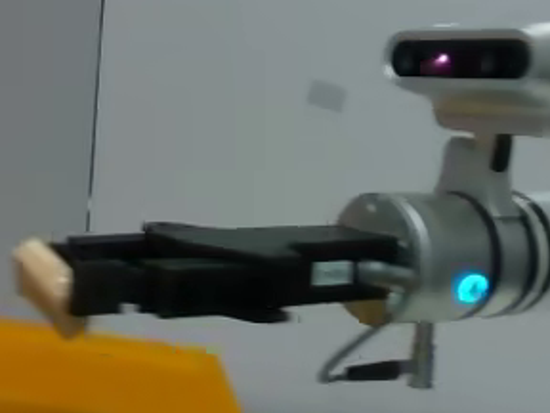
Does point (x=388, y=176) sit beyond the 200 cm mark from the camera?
Nope

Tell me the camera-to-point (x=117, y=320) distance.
98.9 cm

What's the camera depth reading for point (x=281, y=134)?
94.2 cm

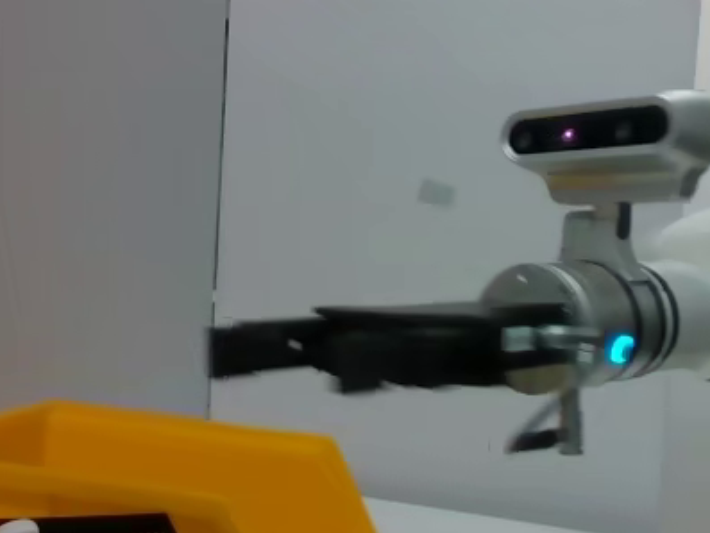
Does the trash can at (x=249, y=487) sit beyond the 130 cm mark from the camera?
Nope

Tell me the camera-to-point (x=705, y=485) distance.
273.4 cm

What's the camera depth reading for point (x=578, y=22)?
89.0 cm

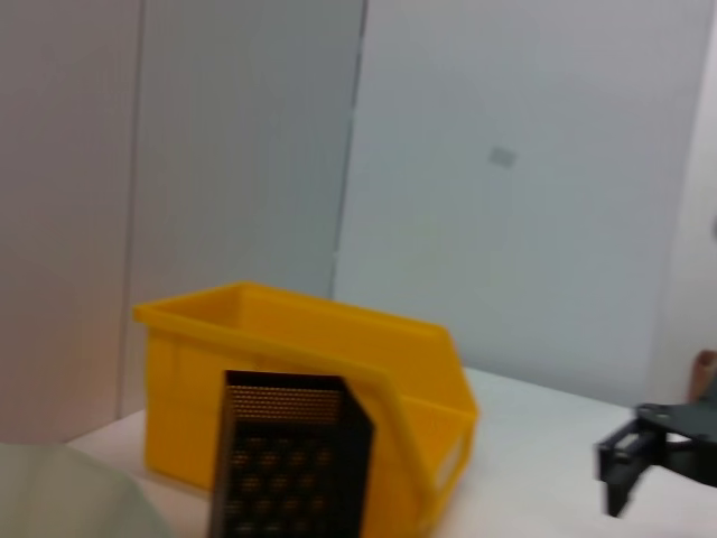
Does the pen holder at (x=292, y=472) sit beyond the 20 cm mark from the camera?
Yep

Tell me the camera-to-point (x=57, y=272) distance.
49.4 cm

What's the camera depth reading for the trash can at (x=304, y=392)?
41.1 cm

